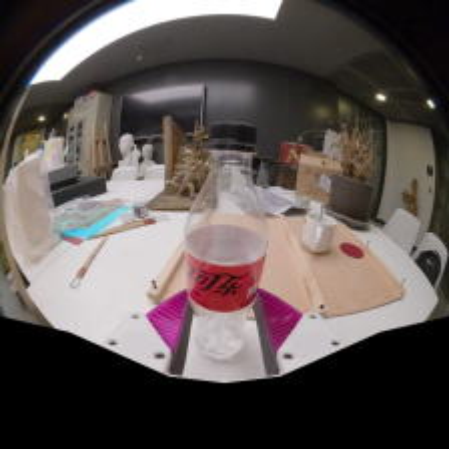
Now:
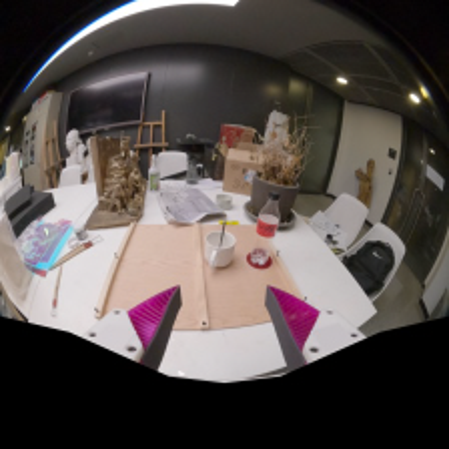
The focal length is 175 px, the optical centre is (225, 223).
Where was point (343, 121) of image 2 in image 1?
[387, 141]
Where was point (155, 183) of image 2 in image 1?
[227, 182]
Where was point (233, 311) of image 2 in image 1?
[345, 296]
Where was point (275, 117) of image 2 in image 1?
[330, 135]
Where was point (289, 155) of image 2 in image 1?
[362, 154]
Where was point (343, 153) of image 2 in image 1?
[390, 175]
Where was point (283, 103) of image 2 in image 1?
[334, 123]
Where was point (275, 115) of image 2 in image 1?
[330, 133]
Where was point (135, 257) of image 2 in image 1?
hidden
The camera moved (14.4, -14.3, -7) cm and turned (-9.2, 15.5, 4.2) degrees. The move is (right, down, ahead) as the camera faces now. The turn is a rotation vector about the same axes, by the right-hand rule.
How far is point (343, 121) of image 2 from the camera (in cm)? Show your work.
Match in image 1: (387, 141)
Lens distortion: too large to triangulate
Estimated depth ≈ 288.5 cm
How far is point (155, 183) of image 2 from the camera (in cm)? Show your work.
Match in image 1: (227, 182)
Lens distortion: too large to triangulate
Estimated depth ≈ 95.6 cm
